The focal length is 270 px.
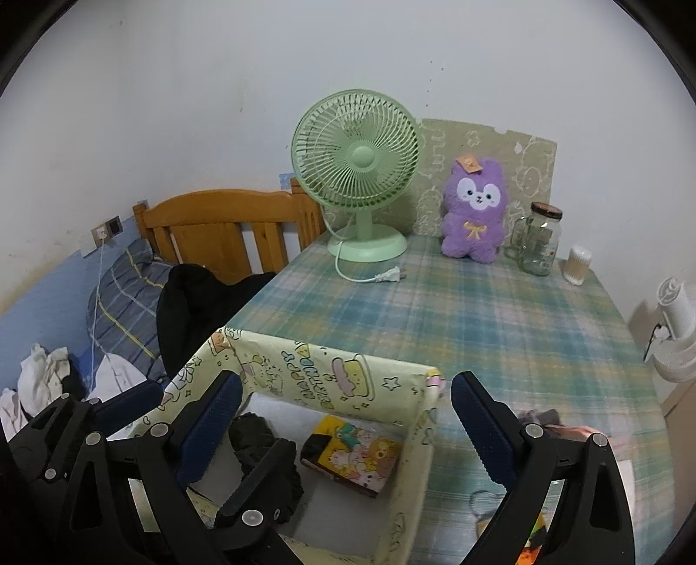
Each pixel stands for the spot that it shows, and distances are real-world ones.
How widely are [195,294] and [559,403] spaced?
34.06 inches

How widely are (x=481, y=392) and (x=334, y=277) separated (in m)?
0.40

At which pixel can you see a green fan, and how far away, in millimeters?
(357, 174), 385 millimeters

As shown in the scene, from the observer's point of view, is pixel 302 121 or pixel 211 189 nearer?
pixel 302 121

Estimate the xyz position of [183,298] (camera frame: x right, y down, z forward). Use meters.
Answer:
(-0.474, 0.000, 0.684)

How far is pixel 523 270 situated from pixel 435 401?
17.63 inches

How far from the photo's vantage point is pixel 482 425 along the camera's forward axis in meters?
0.08

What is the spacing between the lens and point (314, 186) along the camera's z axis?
0.41m

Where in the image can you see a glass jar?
[540, 239]

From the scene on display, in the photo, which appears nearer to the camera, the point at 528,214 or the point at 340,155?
the point at 340,155

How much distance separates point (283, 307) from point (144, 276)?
805 mm

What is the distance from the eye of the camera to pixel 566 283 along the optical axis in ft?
1.37

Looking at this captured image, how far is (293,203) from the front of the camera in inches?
25.55

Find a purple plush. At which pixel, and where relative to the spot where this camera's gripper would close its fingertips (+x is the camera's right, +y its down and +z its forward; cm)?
(474, 213), offset (24.6, -20.0, 32.5)

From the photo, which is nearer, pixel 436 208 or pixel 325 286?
pixel 325 286

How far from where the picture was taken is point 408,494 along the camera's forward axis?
120 mm

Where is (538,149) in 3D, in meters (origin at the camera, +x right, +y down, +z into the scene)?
(0.415, -0.322, 0.398)

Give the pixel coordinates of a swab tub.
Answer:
(577,265)

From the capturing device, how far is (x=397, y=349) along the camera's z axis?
0.33 metres

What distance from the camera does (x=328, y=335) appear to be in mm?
356

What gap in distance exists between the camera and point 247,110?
55.8cm
